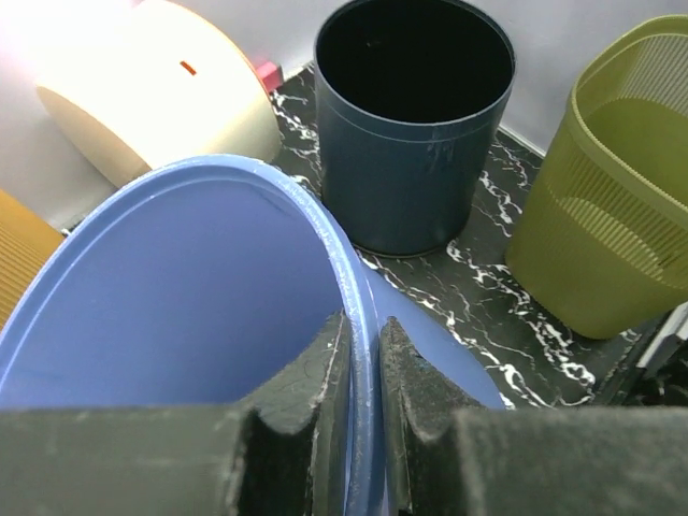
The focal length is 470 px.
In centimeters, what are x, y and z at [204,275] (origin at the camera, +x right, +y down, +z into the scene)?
(-6.6, 0.8, 22.5)

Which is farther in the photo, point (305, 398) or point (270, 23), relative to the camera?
point (270, 23)

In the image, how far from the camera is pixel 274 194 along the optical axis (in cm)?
17.1

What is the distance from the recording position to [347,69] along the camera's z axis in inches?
23.51

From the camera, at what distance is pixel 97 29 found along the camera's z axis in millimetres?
599

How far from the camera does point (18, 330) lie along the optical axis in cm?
20.7

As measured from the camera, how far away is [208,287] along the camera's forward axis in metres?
0.23

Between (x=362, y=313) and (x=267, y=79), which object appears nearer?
(x=362, y=313)

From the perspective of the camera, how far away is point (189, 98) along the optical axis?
51.2 cm

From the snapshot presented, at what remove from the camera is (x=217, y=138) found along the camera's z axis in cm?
53.9

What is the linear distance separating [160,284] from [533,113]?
0.73 metres

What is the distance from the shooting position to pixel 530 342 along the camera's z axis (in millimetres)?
611

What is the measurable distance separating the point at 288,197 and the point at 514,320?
541 millimetres

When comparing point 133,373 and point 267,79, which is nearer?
point 133,373

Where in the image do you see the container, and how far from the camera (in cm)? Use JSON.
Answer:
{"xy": [161, 290], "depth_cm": 22.8}

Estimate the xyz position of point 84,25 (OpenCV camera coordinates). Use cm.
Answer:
(-31.7, -28.5, 58.6)

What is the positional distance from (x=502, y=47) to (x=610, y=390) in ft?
1.46

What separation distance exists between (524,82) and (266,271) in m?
0.69
